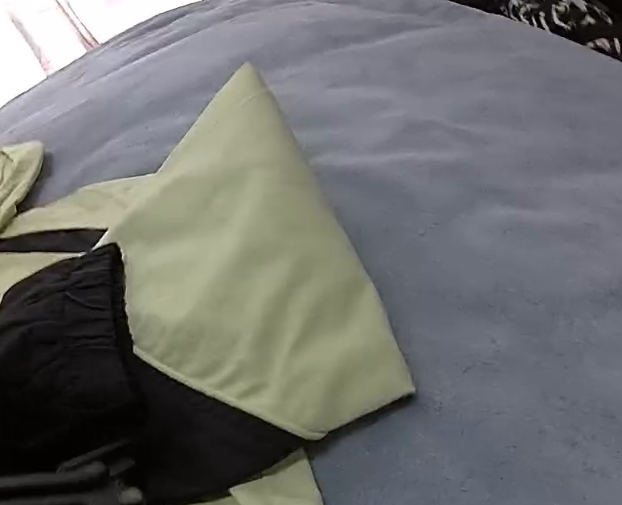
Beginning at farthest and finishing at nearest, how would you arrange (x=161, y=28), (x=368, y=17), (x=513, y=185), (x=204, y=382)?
(x=161, y=28), (x=368, y=17), (x=513, y=185), (x=204, y=382)

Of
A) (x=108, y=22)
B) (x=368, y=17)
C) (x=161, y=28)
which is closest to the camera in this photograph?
(x=368, y=17)

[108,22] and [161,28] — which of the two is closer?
[161,28]

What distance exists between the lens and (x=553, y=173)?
9.57 inches

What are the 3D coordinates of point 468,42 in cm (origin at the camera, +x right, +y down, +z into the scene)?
(14.9, -20.9, 42.6)

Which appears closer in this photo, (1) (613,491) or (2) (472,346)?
(1) (613,491)

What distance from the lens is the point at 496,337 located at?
171mm

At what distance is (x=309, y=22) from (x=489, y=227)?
0.479m

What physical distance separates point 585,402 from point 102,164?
0.415 m

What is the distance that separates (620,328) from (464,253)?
0.076m

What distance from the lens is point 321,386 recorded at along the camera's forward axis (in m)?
0.161

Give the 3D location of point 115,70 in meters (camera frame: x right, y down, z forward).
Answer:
(-0.300, -0.315, 0.725)

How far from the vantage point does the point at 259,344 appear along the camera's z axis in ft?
0.562

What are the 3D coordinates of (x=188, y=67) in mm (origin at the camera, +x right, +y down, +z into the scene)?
(-142, -237, 572)

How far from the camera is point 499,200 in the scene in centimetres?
23.4

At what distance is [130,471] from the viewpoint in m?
0.142

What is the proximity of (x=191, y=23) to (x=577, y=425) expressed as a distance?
865 mm

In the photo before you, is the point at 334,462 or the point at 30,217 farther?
the point at 30,217

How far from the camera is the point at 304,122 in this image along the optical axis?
0.362 meters

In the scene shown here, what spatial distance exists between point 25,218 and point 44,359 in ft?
0.837

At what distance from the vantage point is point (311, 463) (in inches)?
5.71

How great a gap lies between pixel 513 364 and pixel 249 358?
0.093m

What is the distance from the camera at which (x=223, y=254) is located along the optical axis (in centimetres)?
19.8
